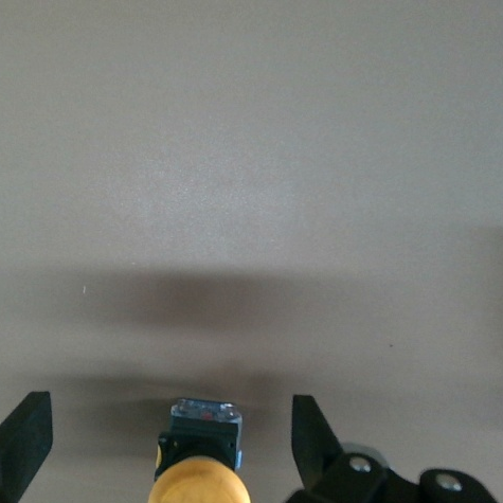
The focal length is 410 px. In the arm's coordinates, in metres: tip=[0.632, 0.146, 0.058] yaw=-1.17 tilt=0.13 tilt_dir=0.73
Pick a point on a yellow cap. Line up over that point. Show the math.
Yellow cap: pixel (196, 482)
Going straight down, the gripper lands at: (186, 364)
Offset right in the image ≈ 0.009 m
Offset up in the image ≈ -0.023 m
Image right, in the arm's axes = (cos(yaw), sin(yaw)) = (cos(-1.17), sin(-1.17)) = (0.390, -0.921)
Image up, in the arm's axes = (-sin(yaw), cos(yaw)) = (0.921, 0.390)
Move = offset right · image right + offset up · image up = 0.009 · (0.390, -0.921) + (-0.023) · (0.921, 0.390) = (-0.018, -0.017) m
Goal = tip + move = (0.632, 0.146) + (-0.018, -0.017) = (0.614, 0.129) m
Length of the move = √((-0.018)² + (-0.017)²) = 0.025 m
Lined up already (within 0.02 m)? 0.025 ≥ 0.02, so no
